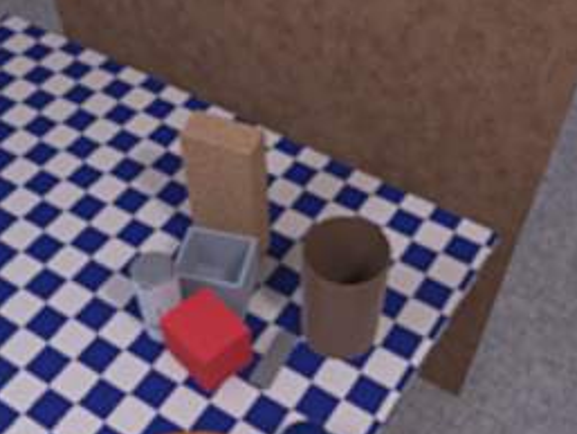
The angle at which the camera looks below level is 49°.
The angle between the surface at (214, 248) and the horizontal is 90°.
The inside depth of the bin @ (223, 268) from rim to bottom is 7.5 cm.
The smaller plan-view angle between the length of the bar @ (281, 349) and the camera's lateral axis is 64°.
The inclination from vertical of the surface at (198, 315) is 90°.
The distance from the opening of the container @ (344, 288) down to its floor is 16.3 cm.
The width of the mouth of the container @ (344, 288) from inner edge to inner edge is 10.2 cm.
